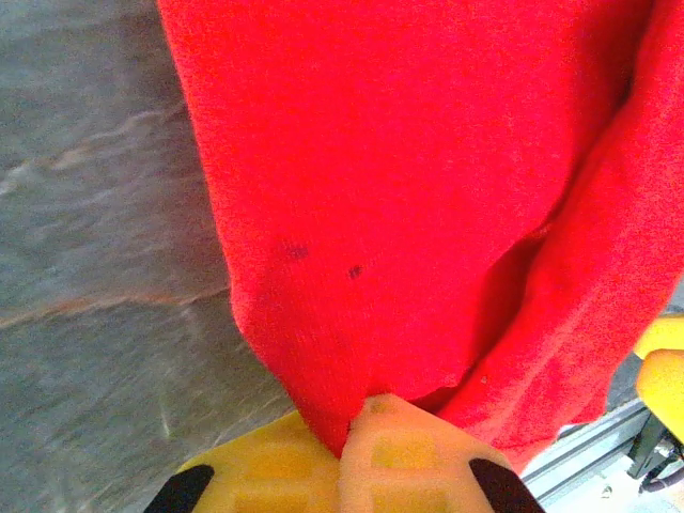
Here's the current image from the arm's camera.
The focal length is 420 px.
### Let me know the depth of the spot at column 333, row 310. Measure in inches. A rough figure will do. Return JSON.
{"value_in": 3}

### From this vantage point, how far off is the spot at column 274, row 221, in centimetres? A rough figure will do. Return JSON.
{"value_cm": 7}

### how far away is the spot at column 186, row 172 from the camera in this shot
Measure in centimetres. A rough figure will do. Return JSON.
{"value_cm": 6}

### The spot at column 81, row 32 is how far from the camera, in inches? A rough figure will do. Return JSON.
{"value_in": 2}

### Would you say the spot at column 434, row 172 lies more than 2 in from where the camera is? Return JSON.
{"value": true}

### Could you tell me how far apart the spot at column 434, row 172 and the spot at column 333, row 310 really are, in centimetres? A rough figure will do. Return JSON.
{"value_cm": 3}

